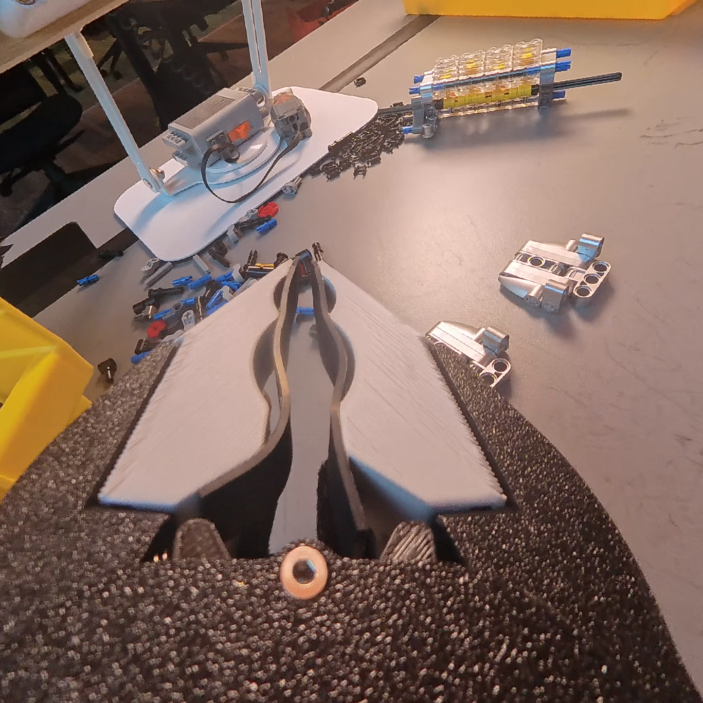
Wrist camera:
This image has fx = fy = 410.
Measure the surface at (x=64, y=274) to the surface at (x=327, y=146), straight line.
Roughly 24.5 cm.
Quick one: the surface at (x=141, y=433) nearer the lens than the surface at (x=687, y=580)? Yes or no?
yes
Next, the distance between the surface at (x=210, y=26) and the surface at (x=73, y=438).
Approximately 369.2 cm.
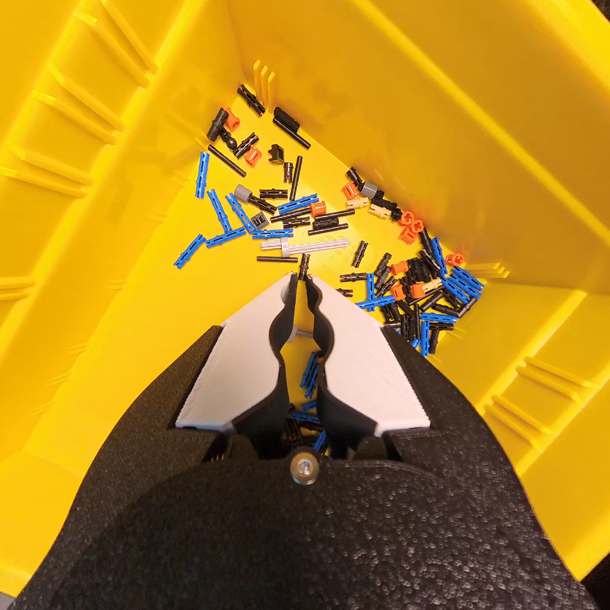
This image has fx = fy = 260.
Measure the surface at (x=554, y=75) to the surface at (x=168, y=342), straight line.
Roughly 19.0 cm.
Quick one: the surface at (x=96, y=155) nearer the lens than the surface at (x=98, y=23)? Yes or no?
no
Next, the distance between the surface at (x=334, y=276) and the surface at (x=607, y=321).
Approximately 11.9 cm.
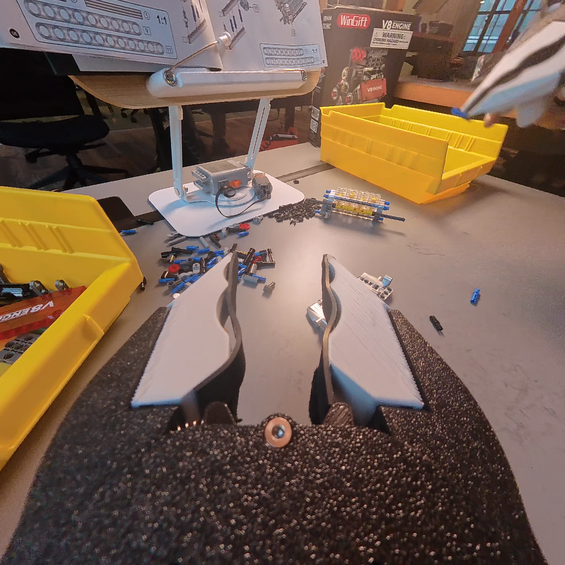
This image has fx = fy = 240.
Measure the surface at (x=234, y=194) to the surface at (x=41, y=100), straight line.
Roughly 206.4 cm.
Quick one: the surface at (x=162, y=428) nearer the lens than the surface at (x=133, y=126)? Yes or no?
yes
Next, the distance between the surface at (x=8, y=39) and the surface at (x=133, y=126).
Approximately 411.1 cm.
